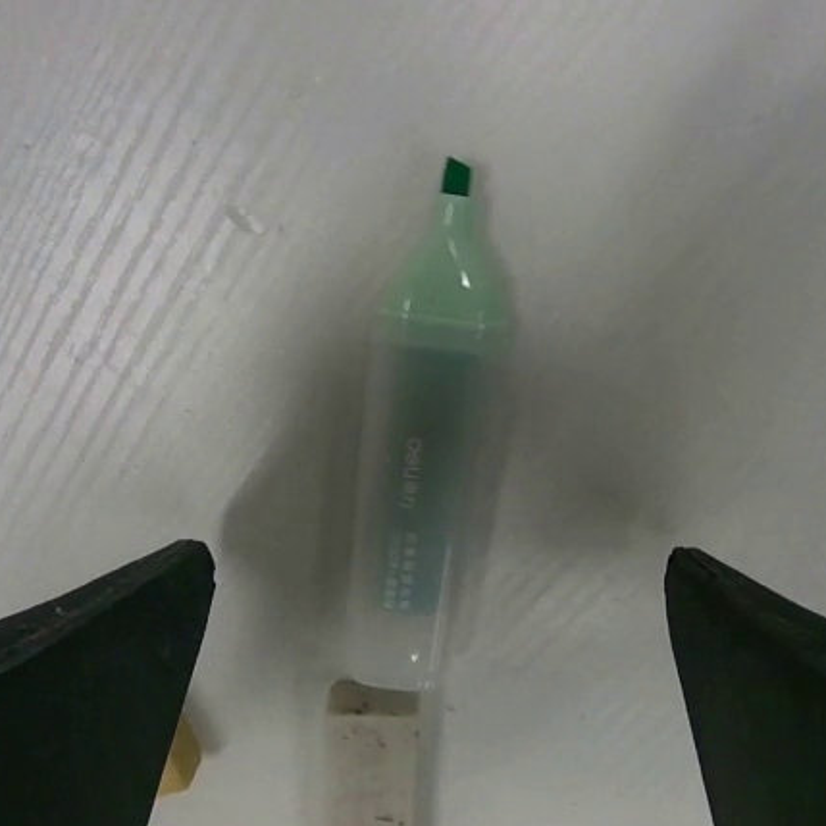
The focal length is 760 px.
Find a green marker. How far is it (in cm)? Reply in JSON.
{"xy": [445, 318], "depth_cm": 13.8}
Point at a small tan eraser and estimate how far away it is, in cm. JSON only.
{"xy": [368, 722], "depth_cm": 16.0}
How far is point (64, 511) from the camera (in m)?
0.152
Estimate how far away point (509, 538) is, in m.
0.157
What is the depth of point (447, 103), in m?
0.127
